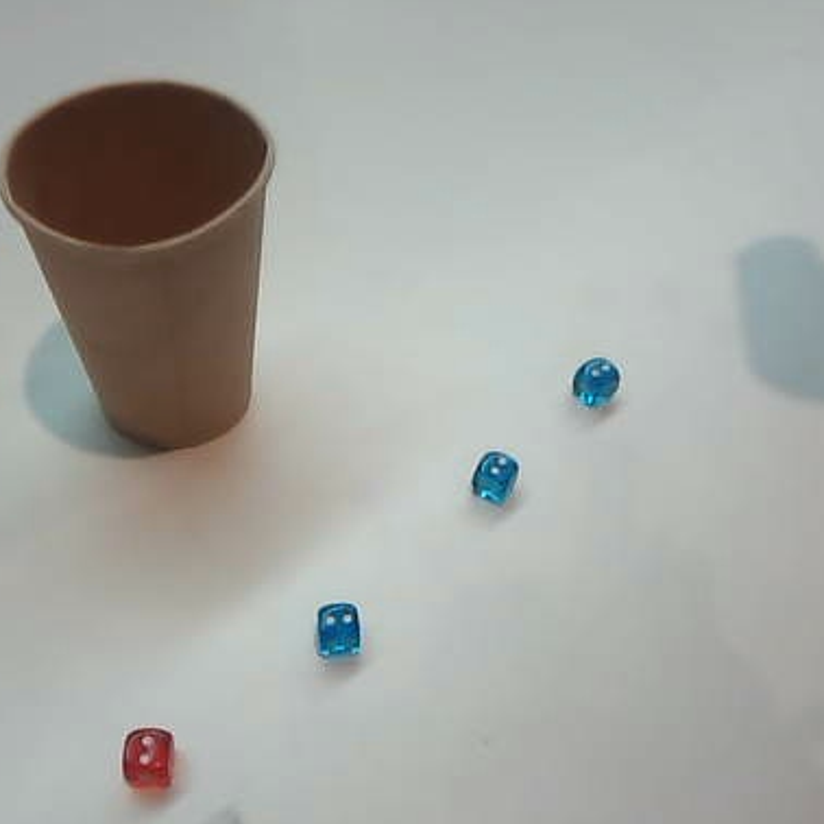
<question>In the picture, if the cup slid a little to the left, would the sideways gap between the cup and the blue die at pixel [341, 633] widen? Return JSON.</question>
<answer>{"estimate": "yes"}</answer>
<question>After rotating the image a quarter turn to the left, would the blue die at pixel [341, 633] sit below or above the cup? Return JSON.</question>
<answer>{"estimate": "above"}</answer>
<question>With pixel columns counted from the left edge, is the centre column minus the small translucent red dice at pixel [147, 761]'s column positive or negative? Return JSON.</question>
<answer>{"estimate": "positive"}</answer>
